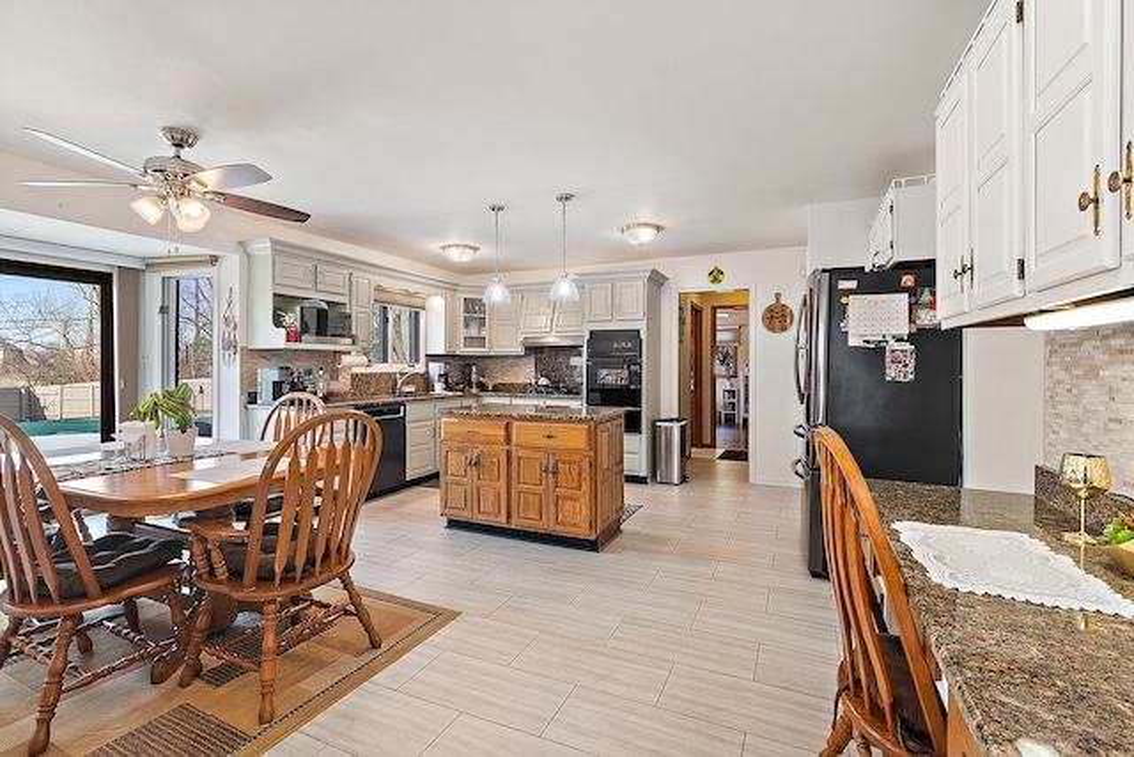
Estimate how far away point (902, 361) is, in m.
2.838
